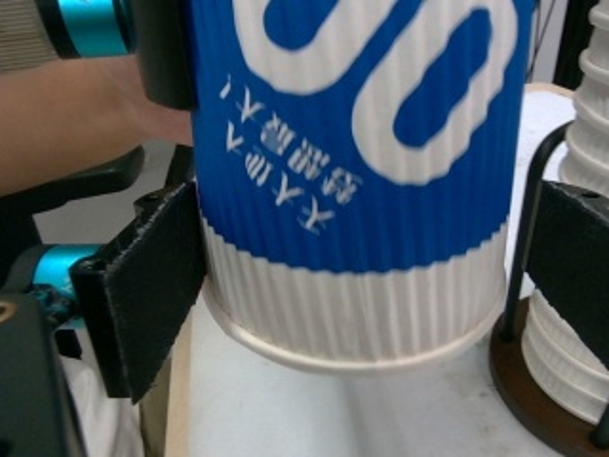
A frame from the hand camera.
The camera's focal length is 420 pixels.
Please give distance of the dark round holder seen at (549, 404) from the spot at (410, 423). Roughly is fine.
67 millimeters.
distance from the spot at (497, 218) to the spot at (44, 273)? Roughly is fine.
86 millimeters.
How far is the spot at (526, 238) away from the spot at (373, 178)? Roughly is fine.
153 millimeters.
